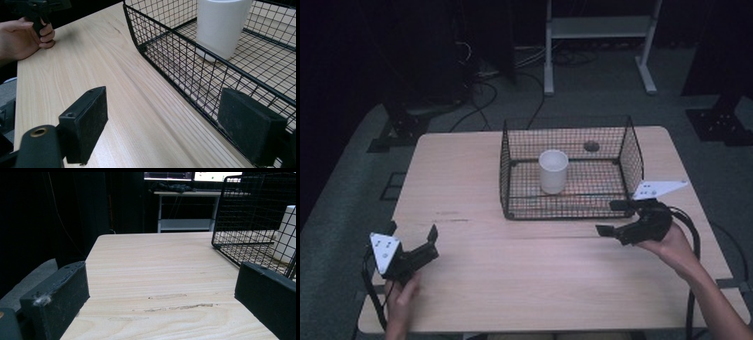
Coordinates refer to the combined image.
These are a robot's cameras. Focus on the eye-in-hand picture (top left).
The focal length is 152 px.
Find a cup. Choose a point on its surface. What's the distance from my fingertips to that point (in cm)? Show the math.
Where the fingertips would meet: pixel (160, 92), depth ≈ 11.2 cm
Cup: pixel (220, 24), depth ≈ 20.5 cm
Forward = object depth - fingertip depth = 20.5 - 11.2 = 9.3 cm
Right of the fingertips ≈ 8.9 cm
Down from the fingertips ≈ -8.7 cm
Distance = sqrt(forward^2 + right^2 + down^2) = sqrt(9.3^2 + 8.9^2 + (-8.7)^2) = 15.5 cm
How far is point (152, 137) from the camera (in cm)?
20.5
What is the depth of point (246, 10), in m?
0.20
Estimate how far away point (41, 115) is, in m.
0.26
